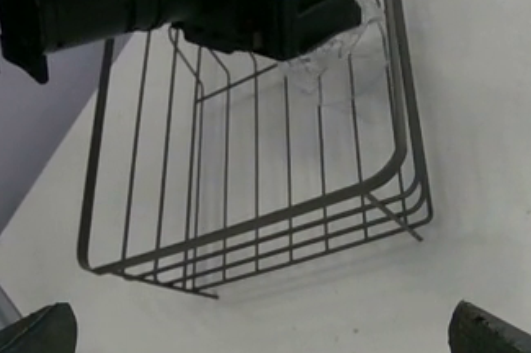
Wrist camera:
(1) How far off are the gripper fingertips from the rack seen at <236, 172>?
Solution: 41.8 centimetres
